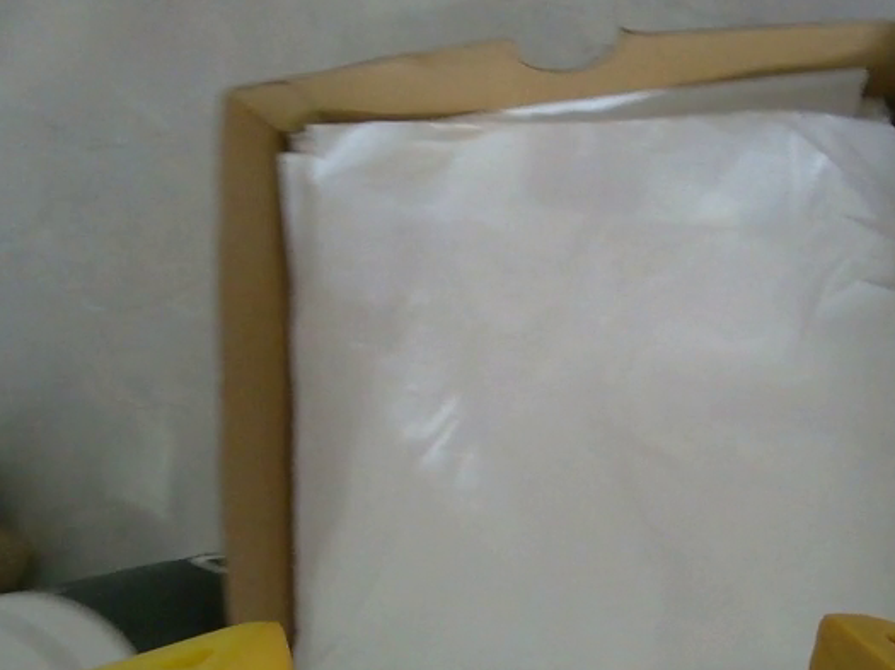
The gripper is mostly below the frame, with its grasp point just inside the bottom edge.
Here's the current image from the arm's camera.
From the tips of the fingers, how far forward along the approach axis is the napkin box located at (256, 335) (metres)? The forward distance from the fingertips along the gripper's axis to the napkin box located at (256, 335) is 0.136 metres.
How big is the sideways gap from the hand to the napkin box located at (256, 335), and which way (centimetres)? The sideways correction needed to align the end effector with the napkin box located at (256, 335) is 9.3 centimetres left.
